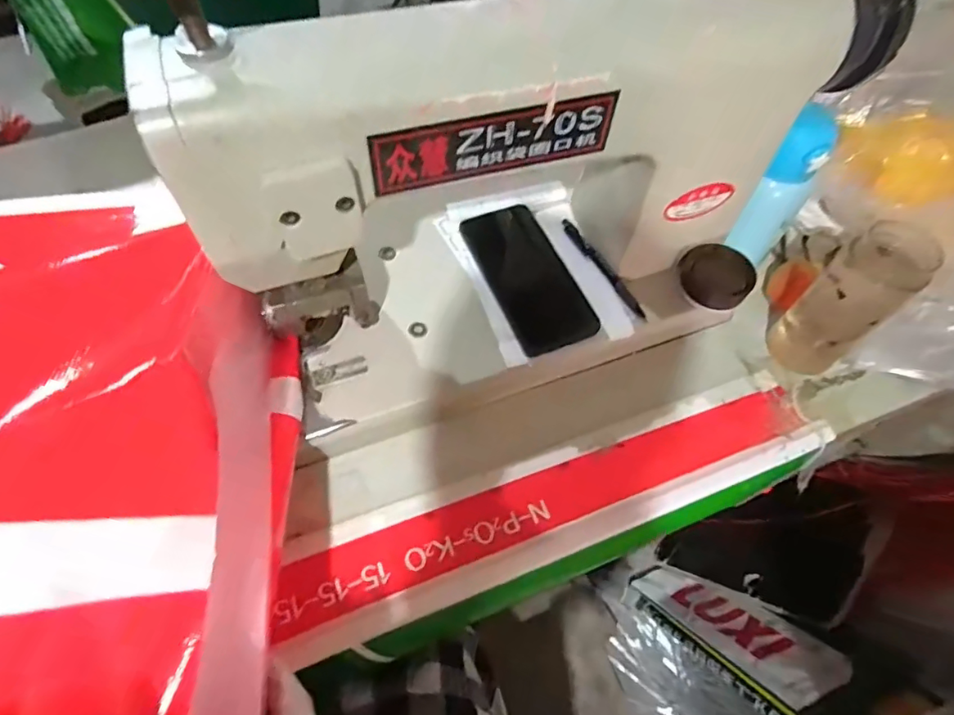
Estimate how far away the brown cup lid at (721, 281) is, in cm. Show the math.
Opposite edges: (678, 275), (756, 275)
Actual size across the line of sight ≈ 7.8 cm
Apparent size = 756 − 678 = 78 px
Focal length ≈ 530 px
Depth = focal length × actual size / apparent size = 530 × 7.8 / 78 = 53.0 cm
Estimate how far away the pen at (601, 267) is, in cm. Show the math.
Opposite edges: (562, 220), (646, 319)
Actual size across the line of sight ≈ 13.0 cm
Apparent size = √((646 − 562)² + (319 − 220)²) = 130 px
Depth = focal length × actual size / apparent size = 530 × 13.0 / 130 = 53.0 cm
